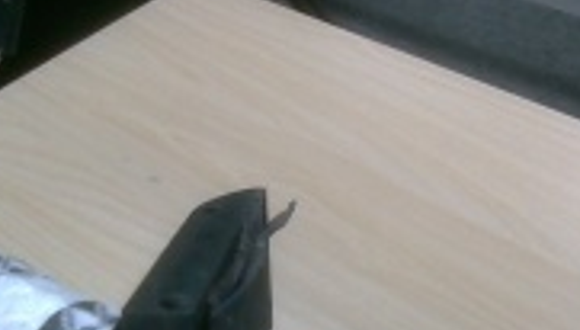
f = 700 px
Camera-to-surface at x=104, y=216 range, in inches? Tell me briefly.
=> Depth: 18.1 inches.
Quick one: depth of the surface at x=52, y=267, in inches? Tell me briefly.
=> That's 17.2 inches.
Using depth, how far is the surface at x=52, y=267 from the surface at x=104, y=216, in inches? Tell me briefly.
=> Estimated: 1.8 inches.
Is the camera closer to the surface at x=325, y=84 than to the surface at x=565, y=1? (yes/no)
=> Yes
